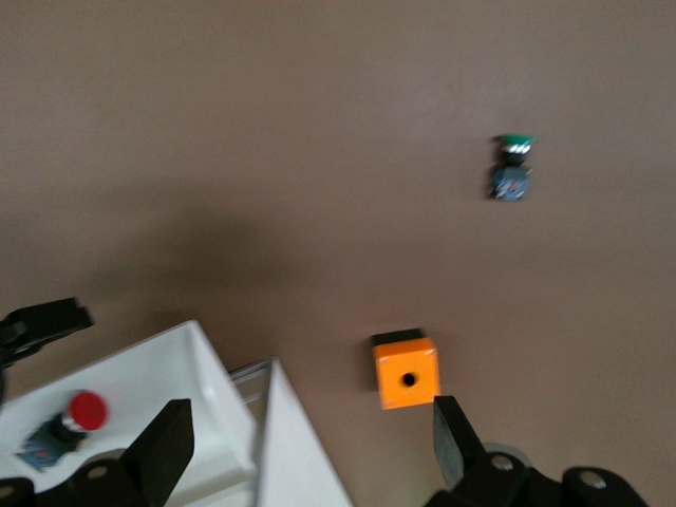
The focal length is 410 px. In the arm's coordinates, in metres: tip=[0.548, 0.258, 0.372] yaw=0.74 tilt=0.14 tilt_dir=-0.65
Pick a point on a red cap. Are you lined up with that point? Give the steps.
Red cap: pixel (88, 409)
Going straight down, the gripper lands at: (321, 227)
Offset right in the image ~ -0.225 m
Offset up in the image ~ -0.138 m
Image right, in the arm's axes = (cos(yaw), sin(yaw)) = (cos(0.74), sin(0.74)) = (0.738, 0.674)
Image up, in the arm's axes = (-sin(yaw), cos(yaw)) = (-0.674, 0.738)
Move = offset right * image right + offset up * image up = -0.225 * (0.738, 0.674) + (-0.138) * (-0.674, 0.738) = (-0.073, -0.253) m
Target = tip + move = (0.548, 0.258) + (-0.073, -0.253) = (0.475, 0.005) m
Length of the move = sqrt((-0.073)**2 + (-0.253)**2) = 0.263 m
Lined up (within 0.02 m)? 0.263 >= 0.02, so no
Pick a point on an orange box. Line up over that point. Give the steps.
Orange box: pixel (405, 354)
Going straight down, the gripper lands at: (321, 227)
Offset right in the image ~ 0.102 m
Offset up in the image ~ -0.153 m
Image right, in the arm's axes = (cos(yaw), sin(yaw)) = (cos(0.74), sin(0.74)) = (0.738, 0.674)
Image up, in the arm's axes = (-sin(yaw), cos(yaw)) = (-0.674, 0.738)
Move = offset right * image right + offset up * image up = 0.102 * (0.738, 0.674) + (-0.153) * (-0.674, 0.738) = (0.178, -0.044) m
Target = tip + move = (0.548, 0.258) + (0.178, -0.044) = (0.726, 0.214) m
Length of the move = sqrt(0.178**2 + (-0.044)**2) = 0.183 m
Lined up before moving (within 0.02 m)? 0.183 >= 0.02, so no
